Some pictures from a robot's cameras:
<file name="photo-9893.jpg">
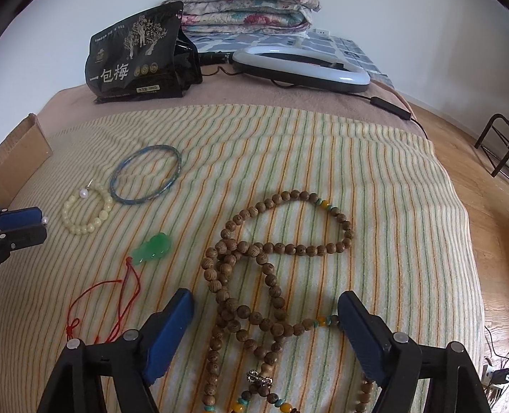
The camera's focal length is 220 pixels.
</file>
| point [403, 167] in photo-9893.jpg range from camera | 18.1 cm |
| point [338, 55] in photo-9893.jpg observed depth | 57.7 cm |
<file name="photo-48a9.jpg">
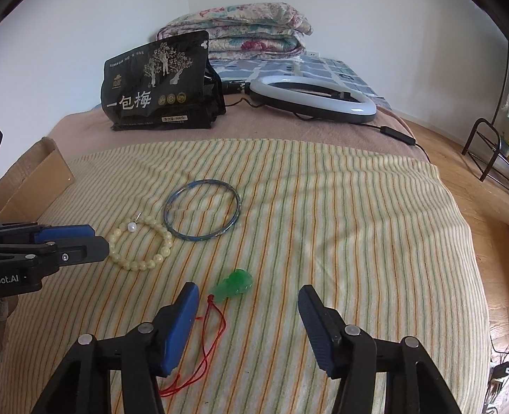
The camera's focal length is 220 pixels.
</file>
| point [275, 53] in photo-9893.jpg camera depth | 40.1 cm |
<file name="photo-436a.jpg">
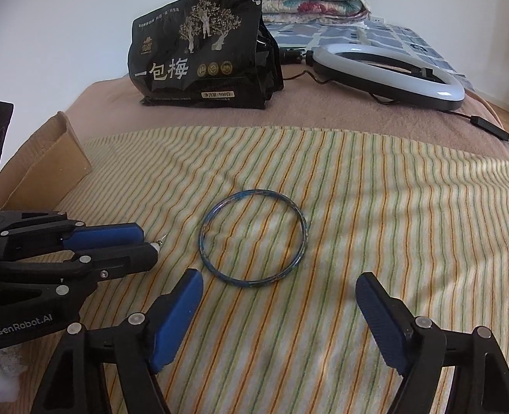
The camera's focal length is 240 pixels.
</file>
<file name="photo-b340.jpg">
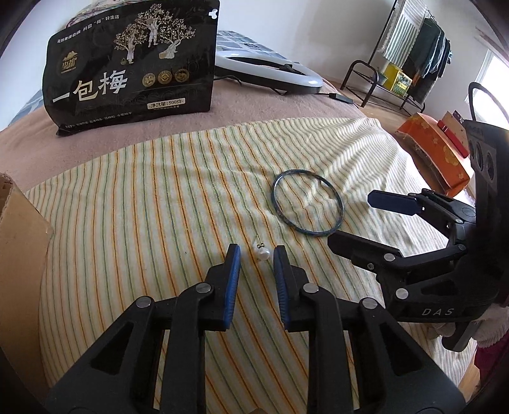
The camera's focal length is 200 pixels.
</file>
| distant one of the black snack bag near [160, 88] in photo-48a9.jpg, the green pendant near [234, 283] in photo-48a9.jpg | the black snack bag |
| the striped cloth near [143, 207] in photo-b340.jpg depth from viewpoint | 13.2 cm |
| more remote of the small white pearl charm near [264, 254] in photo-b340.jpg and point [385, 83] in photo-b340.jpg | point [385, 83] in photo-b340.jpg |
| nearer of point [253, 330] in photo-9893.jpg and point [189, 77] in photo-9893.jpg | point [253, 330] in photo-9893.jpg |
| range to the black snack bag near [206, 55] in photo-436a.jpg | 23.9 cm |
